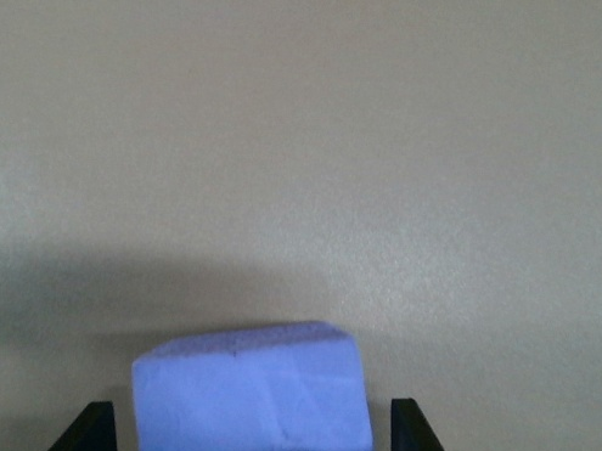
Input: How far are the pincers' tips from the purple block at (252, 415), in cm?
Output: 5.6
